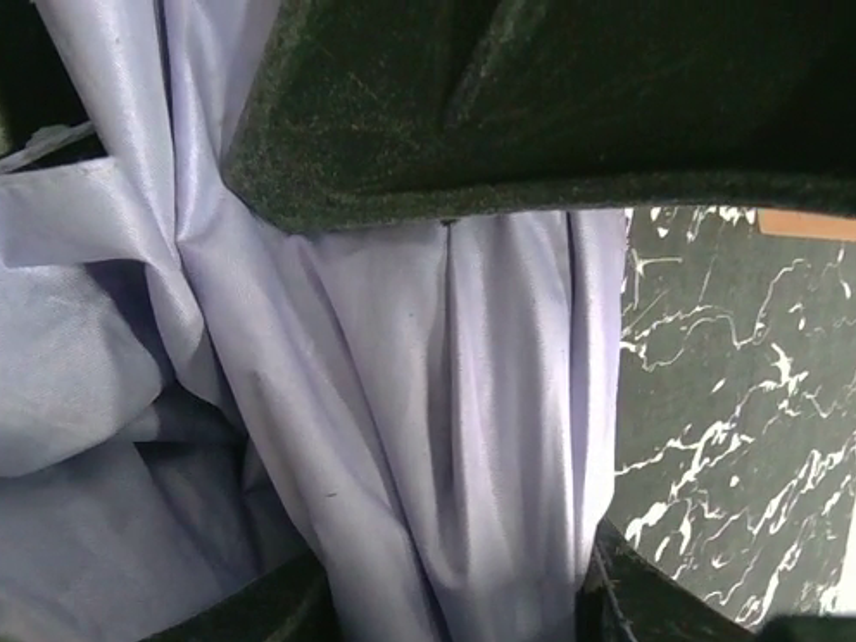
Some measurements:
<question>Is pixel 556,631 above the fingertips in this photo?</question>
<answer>no</answer>
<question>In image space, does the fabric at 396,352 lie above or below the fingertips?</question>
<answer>above</answer>
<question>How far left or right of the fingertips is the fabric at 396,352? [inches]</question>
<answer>left: 0.3</answer>
